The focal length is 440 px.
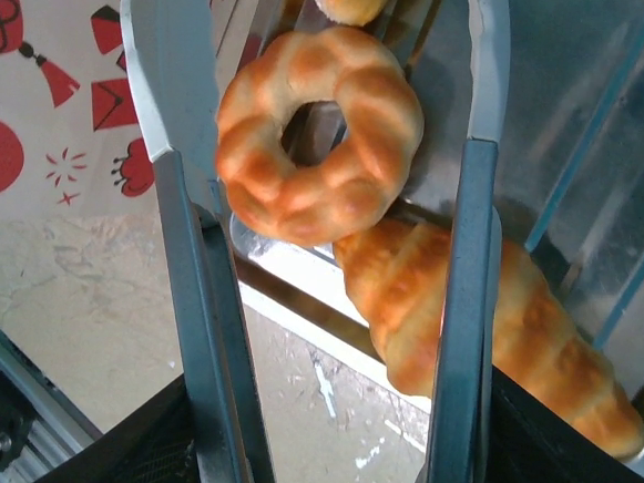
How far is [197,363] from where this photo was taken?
83 mm

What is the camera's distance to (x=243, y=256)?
0.257 m

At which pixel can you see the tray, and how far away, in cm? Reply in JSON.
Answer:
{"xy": [556, 117], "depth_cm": 18.5}

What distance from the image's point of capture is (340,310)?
9.29 inches

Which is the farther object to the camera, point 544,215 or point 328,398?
point 328,398

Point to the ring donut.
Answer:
[318, 134]

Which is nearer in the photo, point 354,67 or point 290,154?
point 354,67

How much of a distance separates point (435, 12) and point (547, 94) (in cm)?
6.5

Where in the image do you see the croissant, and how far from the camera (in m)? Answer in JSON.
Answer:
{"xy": [537, 346], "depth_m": 0.164}

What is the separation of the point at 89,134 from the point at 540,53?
209 millimetres

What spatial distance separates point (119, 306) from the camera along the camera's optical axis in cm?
30.6

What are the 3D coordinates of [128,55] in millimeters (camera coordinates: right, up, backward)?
(-45, 43, -101)

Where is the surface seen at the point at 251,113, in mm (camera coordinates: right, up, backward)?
(-34, 62, -212)

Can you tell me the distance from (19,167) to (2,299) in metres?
0.230

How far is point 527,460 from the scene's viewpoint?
0.072 metres

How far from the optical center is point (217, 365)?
0.271 ft

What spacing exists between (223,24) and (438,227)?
6.43 inches

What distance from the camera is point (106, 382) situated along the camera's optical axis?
319mm

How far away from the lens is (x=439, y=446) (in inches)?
2.99

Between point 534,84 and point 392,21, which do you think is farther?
point 392,21
